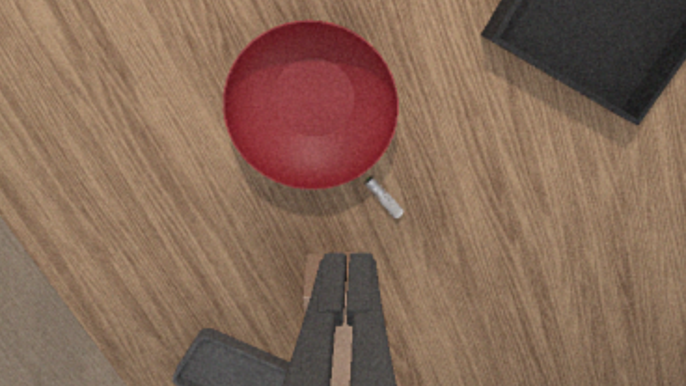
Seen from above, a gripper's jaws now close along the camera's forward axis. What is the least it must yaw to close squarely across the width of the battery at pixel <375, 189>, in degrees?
About 50 degrees.
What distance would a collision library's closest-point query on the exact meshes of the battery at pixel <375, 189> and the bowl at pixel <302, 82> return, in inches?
About 1.0 in.
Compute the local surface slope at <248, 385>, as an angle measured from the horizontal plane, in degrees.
About 0 degrees.
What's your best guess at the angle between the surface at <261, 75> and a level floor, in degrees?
About 33 degrees.
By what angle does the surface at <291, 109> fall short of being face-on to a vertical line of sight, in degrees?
About 0 degrees.
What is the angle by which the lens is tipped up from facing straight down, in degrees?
About 25 degrees.
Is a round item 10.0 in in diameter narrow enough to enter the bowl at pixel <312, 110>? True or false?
False.
